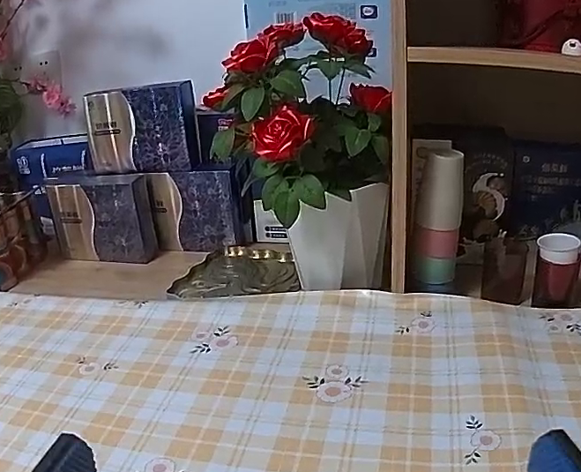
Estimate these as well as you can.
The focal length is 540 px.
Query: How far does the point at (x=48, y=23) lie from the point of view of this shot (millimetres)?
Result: Approx. 1110 millimetres
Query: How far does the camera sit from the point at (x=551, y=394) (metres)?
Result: Approx. 0.539 metres
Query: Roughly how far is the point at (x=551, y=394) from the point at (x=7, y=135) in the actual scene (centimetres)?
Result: Approx. 127.0 centimetres
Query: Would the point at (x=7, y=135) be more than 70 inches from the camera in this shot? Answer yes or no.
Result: No
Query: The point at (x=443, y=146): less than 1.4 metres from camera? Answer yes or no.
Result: Yes
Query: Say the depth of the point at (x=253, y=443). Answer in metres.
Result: Approx. 0.511 metres
